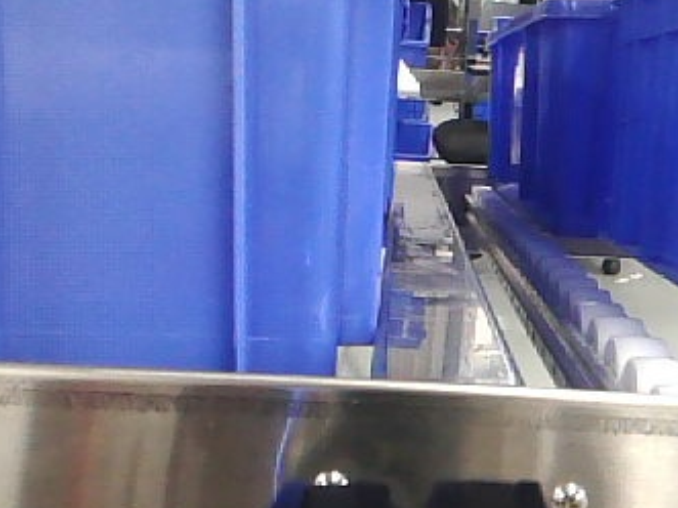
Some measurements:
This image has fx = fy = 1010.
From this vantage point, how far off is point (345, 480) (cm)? About 24.7 centimeters
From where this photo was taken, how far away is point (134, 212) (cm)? About 26.2 centimeters
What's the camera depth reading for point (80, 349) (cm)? About 26.8 centimeters
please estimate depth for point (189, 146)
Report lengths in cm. About 25.8 centimeters
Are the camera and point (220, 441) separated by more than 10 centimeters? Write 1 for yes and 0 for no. 1
